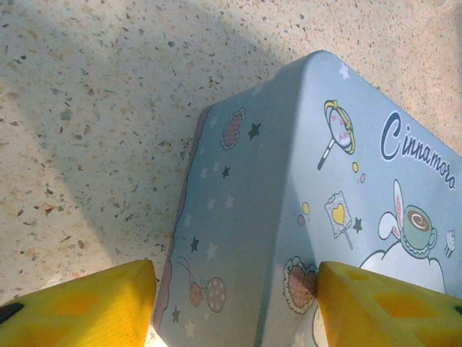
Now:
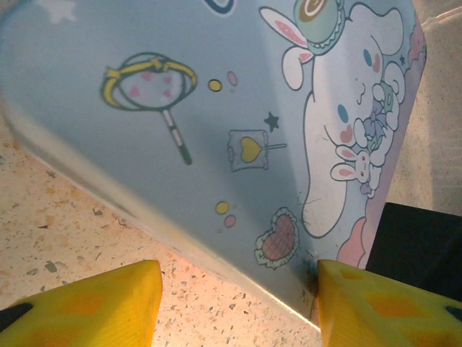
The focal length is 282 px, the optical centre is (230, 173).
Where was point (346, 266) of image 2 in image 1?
on the gripper
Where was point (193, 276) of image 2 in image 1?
hidden
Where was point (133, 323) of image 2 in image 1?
on the gripper
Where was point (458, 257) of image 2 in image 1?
out of view
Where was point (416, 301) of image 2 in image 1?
on the gripper
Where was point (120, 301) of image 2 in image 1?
on the gripper
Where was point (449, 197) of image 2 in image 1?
out of view
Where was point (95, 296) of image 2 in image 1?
on the gripper
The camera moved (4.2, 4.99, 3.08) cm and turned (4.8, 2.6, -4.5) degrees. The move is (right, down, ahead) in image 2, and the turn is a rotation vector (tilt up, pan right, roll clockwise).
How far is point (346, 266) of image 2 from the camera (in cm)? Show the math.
Match in image 1: it moves with the camera, so can't triangulate
Depth ~ 8.3 cm
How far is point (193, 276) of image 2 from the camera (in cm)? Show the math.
Match in image 1: hidden, so can't triangulate
Depth ~ 14.8 cm
